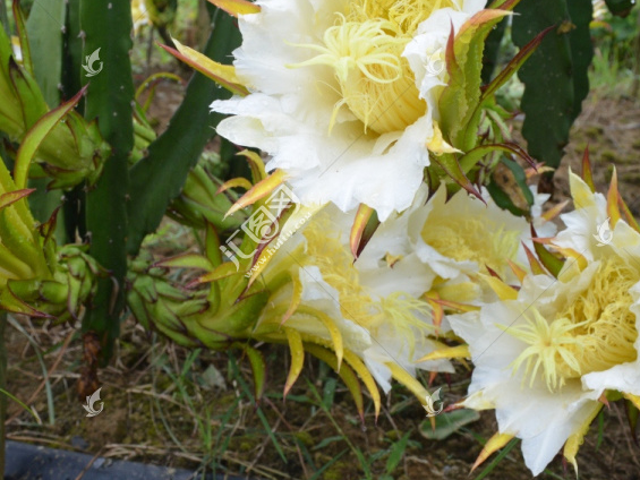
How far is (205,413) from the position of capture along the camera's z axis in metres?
1.16

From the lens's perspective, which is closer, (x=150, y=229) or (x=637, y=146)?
(x=150, y=229)

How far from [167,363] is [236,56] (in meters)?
0.82

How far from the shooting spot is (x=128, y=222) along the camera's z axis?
2.99 feet

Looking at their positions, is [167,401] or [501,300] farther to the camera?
[167,401]

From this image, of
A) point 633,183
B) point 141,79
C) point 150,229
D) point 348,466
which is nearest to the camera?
point 150,229

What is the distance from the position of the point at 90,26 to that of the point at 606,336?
702mm

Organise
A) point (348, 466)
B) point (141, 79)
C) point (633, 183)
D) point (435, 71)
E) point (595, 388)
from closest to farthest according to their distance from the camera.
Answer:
point (435, 71) < point (595, 388) < point (348, 466) < point (633, 183) < point (141, 79)

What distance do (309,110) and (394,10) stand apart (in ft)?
0.38

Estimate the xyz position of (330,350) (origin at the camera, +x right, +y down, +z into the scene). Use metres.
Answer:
(0.01, 0.13, 0.81)

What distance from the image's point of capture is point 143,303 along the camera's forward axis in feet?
2.86

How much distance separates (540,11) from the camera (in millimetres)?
960

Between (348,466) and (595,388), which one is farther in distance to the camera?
(348,466)

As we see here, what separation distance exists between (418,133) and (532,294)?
283 mm

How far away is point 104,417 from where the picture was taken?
45.8 inches

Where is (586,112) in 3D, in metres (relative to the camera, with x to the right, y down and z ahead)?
(0.84, -0.41, 2.28)

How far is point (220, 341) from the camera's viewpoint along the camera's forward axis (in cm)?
82

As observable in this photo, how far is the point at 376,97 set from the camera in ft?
1.99

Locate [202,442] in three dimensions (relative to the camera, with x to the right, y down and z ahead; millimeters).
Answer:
(-188, 322, 1100)

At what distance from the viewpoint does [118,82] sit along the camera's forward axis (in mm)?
853

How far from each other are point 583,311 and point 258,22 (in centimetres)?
45

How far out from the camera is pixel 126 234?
90 centimetres

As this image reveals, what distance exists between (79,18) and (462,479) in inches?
33.3
